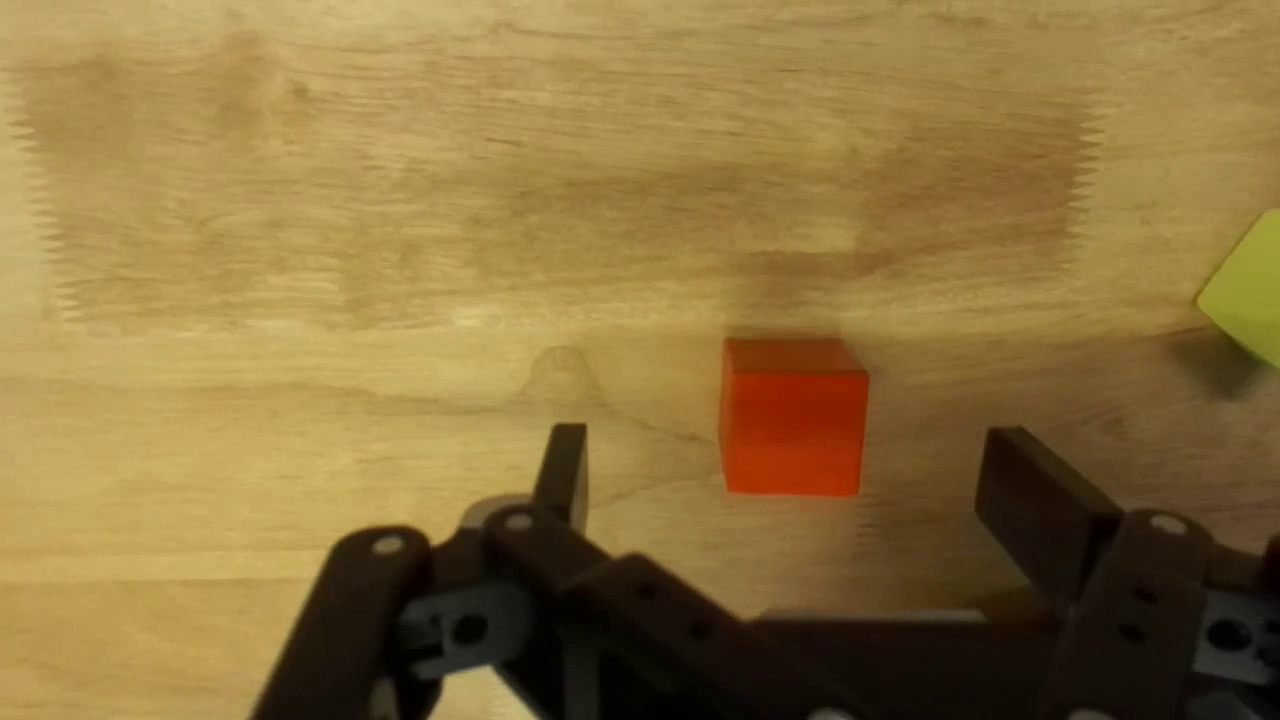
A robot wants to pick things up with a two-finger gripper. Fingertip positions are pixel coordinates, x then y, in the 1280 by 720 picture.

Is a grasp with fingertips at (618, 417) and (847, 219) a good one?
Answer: No

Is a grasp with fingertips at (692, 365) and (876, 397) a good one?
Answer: Yes

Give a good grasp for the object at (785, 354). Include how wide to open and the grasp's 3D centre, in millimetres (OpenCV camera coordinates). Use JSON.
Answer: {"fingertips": [[683, 400], [881, 404]], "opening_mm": 53, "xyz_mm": [38, 10, 198]}

